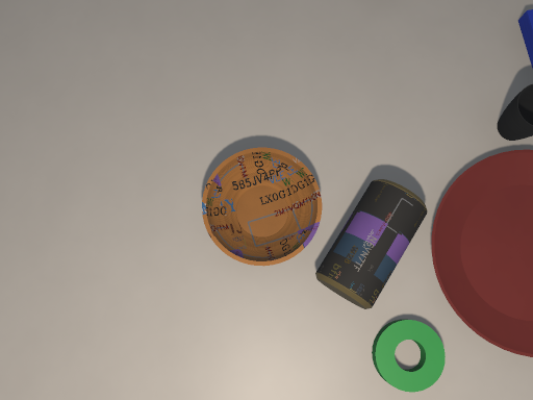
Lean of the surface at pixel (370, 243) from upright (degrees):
82°
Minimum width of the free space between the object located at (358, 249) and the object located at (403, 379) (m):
0.029 meters
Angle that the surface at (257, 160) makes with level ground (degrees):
56°
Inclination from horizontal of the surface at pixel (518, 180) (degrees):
21°
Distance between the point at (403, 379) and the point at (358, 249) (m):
0.144 meters
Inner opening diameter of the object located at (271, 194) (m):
0.115 meters
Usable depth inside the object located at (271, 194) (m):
0.038 meters
